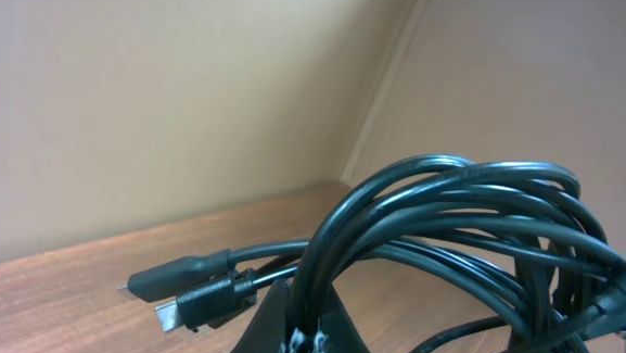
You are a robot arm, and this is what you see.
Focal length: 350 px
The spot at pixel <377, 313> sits 0.635 m from the camera.
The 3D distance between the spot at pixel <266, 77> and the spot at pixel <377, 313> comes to 0.476 m.
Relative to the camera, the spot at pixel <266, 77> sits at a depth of 0.656 m.
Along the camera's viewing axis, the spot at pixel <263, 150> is 0.758 m out.
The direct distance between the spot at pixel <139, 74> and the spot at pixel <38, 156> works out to 0.170 m.
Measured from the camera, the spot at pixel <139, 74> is 0.488 m away.
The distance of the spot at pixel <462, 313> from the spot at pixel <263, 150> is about 0.530 m.
